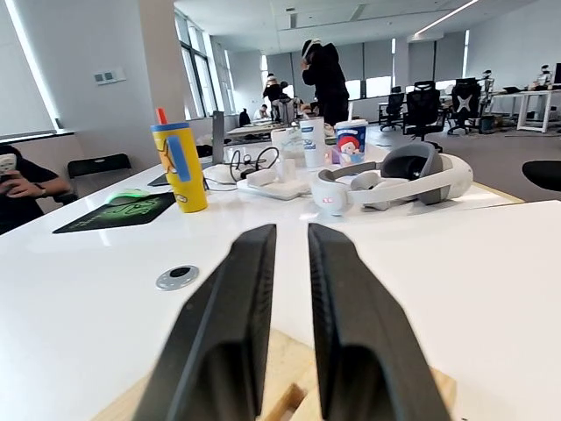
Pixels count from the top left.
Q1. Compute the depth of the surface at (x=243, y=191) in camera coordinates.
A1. Around 77.1 cm.

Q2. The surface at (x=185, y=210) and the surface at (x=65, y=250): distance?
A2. Around 24.4 cm.

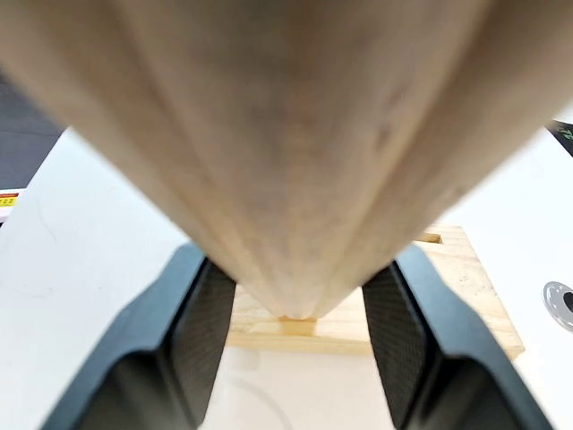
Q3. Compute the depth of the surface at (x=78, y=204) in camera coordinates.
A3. Around 24.3 cm.

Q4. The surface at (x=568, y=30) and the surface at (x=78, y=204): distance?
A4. Around 30.9 cm.

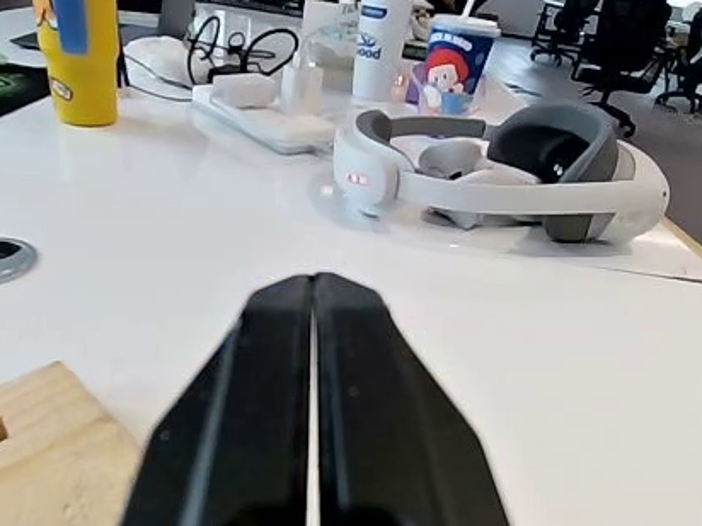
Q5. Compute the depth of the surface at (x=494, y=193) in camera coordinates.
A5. Around 42.1 cm.

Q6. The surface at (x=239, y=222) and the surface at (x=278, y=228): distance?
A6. Around 3.4 cm.

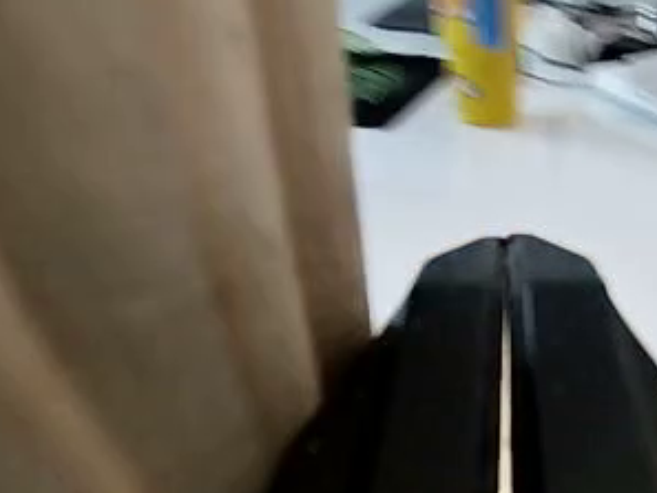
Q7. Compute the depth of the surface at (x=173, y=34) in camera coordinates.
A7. Around 6.3 cm.

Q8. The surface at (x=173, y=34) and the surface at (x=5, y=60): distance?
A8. Around 1.3 cm.

